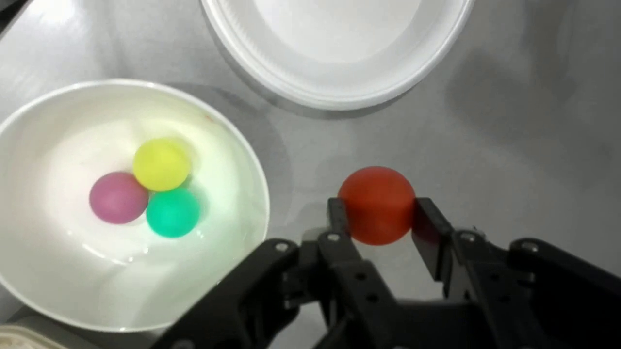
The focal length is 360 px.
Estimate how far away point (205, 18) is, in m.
0.275
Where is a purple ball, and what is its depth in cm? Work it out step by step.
Position in the image: (119, 197)
Edges: (99, 179), (136, 217)
Span in pixels = √((136 − 99)² + (217 − 179)²) = 53 px
True span ≈ 3.8 cm
Depth = focal length × true span / span in pixels = 360 × 3.8 / 53 = 25.8 cm
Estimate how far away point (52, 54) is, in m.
0.258
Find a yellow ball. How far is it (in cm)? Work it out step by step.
Position in the image: (162, 164)
Edges: (162, 138), (162, 191)
Span in pixels = 191 − 138 = 53 px
True span ≈ 3.9 cm
Depth = focal length × true span / span in pixels = 360 × 3.9 / 53 = 26.5 cm
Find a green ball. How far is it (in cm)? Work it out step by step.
Position in the image: (173, 209)
Edges: (168, 191), (178, 237)
Span in pixels = √((178 − 168)² + (237 − 191)²) = 47 px
True span ≈ 3.7 cm
Depth = focal length × true span / span in pixels = 360 × 3.7 / 47 = 28.3 cm
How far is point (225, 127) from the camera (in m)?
0.235
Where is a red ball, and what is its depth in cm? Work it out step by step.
Position in the image: (376, 192)
Edges: (367, 167), (392, 242)
Span in pixels = √((392 − 367)² + (242 − 167)²) = 79 px
True span ≈ 3.8 cm
Depth = focal length × true span / span in pixels = 360 × 3.8 / 79 = 17.3 cm
